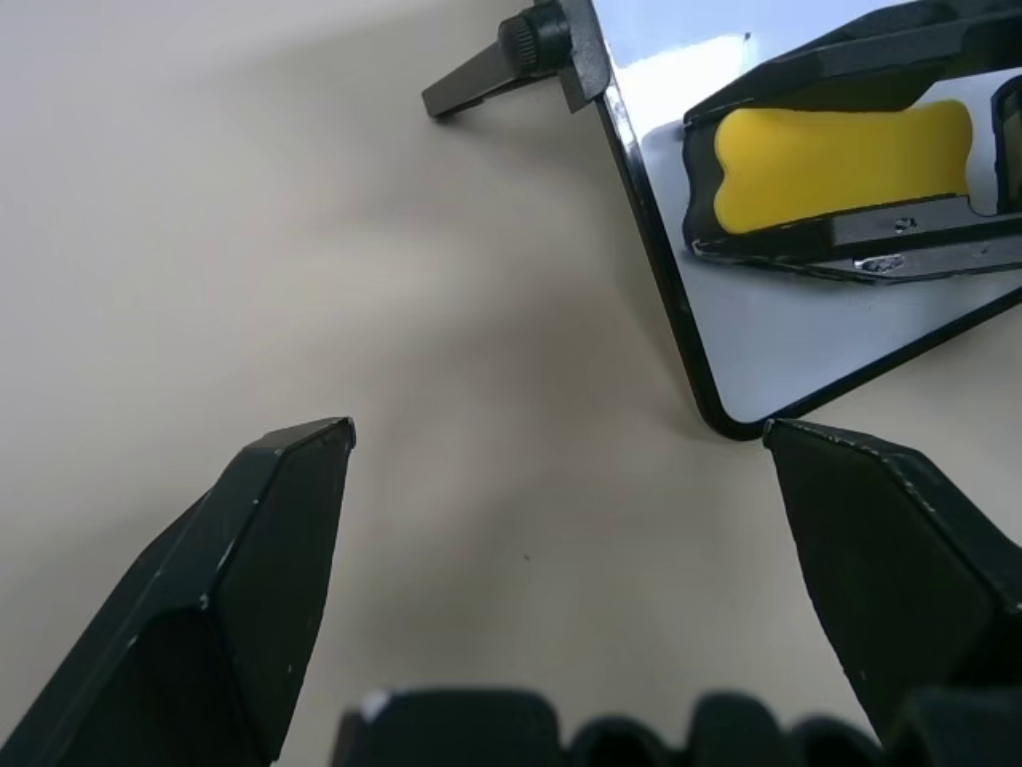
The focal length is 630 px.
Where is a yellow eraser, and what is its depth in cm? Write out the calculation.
Location: (792, 166)
Endpoints: (841, 113), (844, 210)
Span in the image = sqrt((844 - 841)**2 + (210 - 113)**2) = 97 px
True span ~ 2.0 cm
Depth = focal length * true span / span in the image = 630 * 2.0 / 97 = 13.0 cm
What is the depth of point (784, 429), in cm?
10.1
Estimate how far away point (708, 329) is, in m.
0.14
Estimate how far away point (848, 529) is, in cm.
8.0
